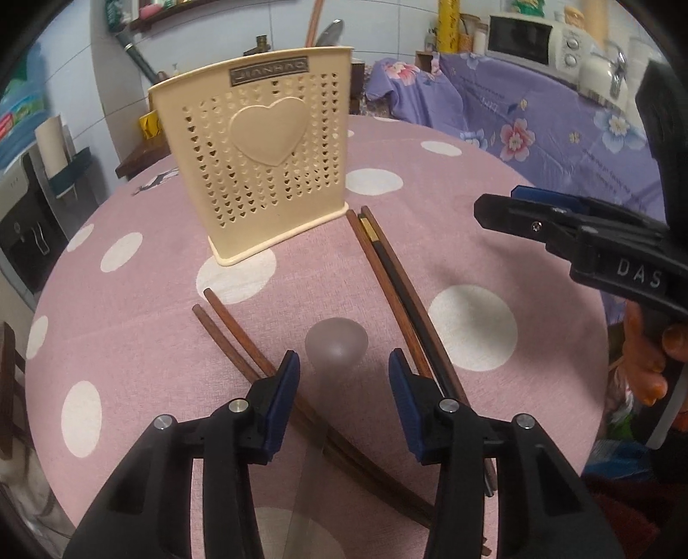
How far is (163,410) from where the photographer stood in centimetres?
12.6

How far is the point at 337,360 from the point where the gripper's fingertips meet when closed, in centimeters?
2.2

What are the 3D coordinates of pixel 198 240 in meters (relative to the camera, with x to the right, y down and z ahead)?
(-0.145, -0.047, 0.230)

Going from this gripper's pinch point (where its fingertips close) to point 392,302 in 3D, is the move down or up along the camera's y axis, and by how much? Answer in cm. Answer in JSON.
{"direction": "up", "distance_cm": 2.5}

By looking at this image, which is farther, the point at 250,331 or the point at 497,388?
the point at 250,331

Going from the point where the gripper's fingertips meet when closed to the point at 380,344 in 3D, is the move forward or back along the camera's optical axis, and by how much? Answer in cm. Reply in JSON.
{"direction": "forward", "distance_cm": 2.6}

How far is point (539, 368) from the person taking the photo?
0.449 feet

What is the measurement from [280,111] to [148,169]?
486 millimetres

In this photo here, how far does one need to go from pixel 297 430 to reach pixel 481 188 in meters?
0.324

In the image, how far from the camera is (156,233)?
245 millimetres

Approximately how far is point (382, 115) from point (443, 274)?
2.461 feet

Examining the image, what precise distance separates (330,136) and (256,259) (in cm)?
11.5

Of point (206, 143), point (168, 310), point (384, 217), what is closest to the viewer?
point (206, 143)

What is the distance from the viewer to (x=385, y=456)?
114 mm

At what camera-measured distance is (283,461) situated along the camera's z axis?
113 millimetres

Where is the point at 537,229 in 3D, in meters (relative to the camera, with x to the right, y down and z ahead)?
(0.087, -0.026, 0.093)

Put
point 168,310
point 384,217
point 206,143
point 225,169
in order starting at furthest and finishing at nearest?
1. point 384,217
2. point 168,310
3. point 225,169
4. point 206,143

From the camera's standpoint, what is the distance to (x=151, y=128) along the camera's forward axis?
25.99 inches

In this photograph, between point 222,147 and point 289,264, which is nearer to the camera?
point 222,147

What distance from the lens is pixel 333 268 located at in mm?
199

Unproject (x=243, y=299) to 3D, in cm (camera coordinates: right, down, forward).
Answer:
(-7.3, 0.8, 18.2)

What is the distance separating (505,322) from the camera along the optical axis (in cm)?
16.2

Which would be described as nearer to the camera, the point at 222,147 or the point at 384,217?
the point at 222,147

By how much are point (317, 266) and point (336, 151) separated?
94 millimetres

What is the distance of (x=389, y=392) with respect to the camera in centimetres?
13.7

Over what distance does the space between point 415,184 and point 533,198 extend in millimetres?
167

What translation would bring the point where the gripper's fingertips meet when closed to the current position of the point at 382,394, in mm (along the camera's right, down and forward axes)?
(21, 24, 6)
